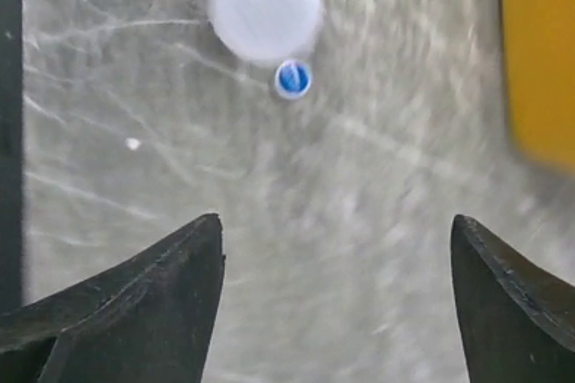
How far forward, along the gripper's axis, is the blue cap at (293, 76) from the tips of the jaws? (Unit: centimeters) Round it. 26cm from the fingertips.
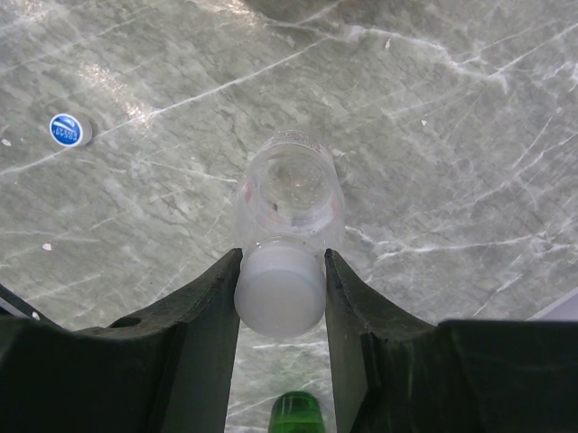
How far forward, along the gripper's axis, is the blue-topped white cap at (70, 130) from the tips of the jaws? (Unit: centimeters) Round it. 17cm from the fingertips.
